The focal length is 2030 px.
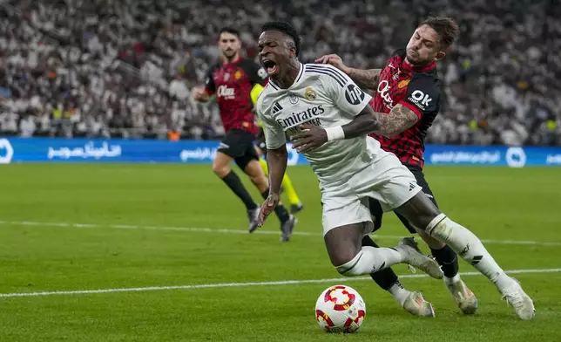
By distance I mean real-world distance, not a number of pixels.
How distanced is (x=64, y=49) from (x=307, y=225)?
134 ft

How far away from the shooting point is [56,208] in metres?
34.5

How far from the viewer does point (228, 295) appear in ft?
54.3

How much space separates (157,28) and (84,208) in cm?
4056

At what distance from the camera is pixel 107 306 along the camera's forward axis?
49.4 ft

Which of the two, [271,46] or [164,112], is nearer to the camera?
[271,46]

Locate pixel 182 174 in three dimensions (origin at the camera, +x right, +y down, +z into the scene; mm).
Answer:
(-2638, 106, 54579)

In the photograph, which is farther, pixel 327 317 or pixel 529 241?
pixel 529 241

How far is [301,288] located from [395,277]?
246cm

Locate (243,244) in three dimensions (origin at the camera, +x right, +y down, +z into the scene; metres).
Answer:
(-0.45, 0.90, 24.81)

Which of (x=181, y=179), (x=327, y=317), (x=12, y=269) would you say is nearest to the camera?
(x=327, y=317)

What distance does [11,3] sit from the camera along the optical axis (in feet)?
235

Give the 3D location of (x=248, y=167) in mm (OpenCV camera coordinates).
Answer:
(-425, -52, 27123)

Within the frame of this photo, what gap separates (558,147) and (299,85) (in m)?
58.5

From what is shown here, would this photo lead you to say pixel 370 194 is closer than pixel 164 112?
Yes

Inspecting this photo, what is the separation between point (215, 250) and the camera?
2345 cm

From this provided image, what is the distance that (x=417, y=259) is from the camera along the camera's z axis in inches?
585

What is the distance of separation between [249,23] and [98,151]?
14170mm

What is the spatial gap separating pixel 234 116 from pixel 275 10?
52882mm

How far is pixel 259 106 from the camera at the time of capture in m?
14.3

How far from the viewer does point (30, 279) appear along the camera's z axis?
59.5ft

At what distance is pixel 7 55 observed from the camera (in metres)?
67.4

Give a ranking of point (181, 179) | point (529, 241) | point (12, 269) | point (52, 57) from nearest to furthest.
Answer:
point (12, 269) < point (529, 241) < point (181, 179) < point (52, 57)
